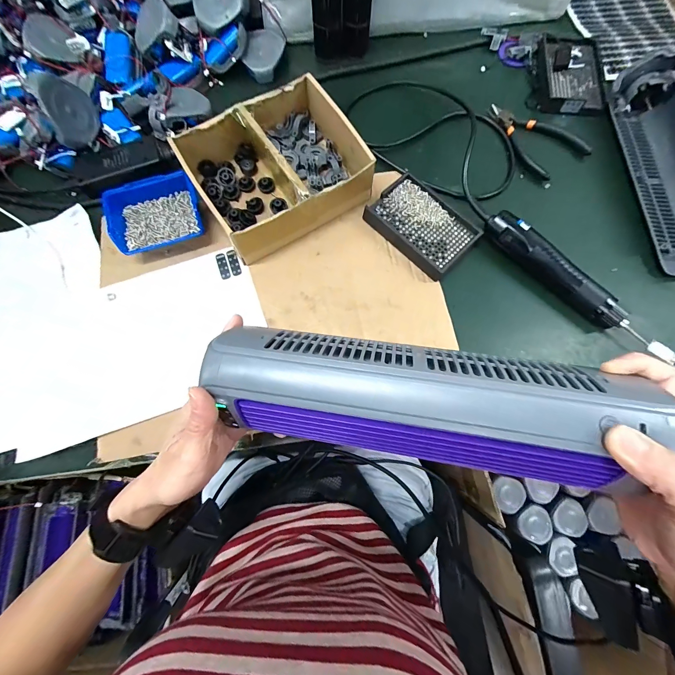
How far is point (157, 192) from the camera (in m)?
0.380
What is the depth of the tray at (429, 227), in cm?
41.8
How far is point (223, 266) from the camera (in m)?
0.409
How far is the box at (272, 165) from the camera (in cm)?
40.9
